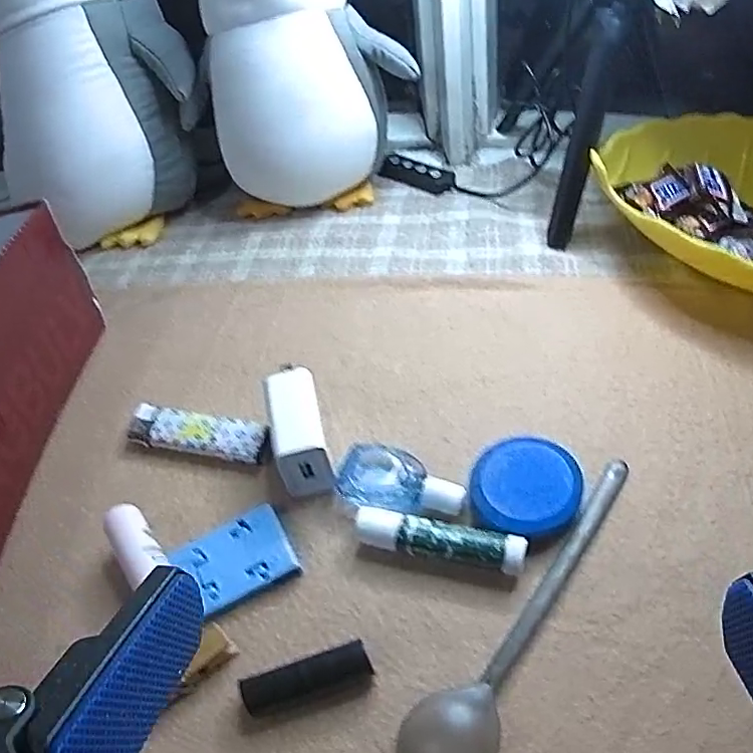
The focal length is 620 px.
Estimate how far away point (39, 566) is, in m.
0.25
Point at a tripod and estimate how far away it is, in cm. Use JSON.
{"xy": [581, 139], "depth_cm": 36.2}
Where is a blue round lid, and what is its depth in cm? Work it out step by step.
Location: (524, 486)
Edges: (470, 471), (582, 502)
Apparent size = √((582 − 470)² + (502 − 471)²) = 116 px
Physical size ≈ 5.0 cm
Depth = focal length × physical size / apparent size = 620 × 5.0 / 116 = 26.7 cm
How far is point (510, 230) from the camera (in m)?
0.41
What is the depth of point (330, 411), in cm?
31.1
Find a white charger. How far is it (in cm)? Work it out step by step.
Location: (296, 432)
Edges: (281, 369), (308, 498)
Apparent size = √((308 − 281)² + (498 − 369)²) = 132 px
Physical size ≈ 6.0 cm
Depth = focal length × physical size / apparent size = 620 × 6.0 / 132 = 28.2 cm
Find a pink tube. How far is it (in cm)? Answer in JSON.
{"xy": [131, 540], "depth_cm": 23.3}
